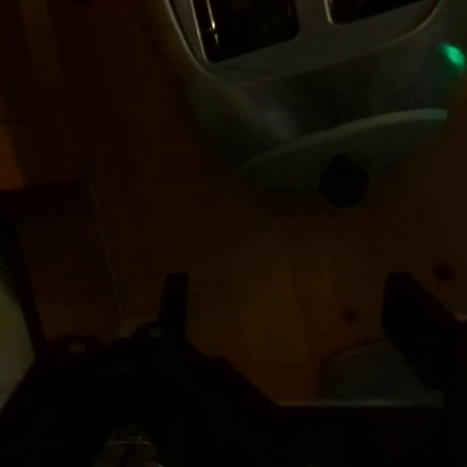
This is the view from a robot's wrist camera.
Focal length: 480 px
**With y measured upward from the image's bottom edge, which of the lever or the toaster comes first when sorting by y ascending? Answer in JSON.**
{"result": "the lever"}

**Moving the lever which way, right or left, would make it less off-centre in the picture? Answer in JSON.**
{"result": "left"}

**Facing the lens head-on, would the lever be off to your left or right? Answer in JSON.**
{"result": "left"}

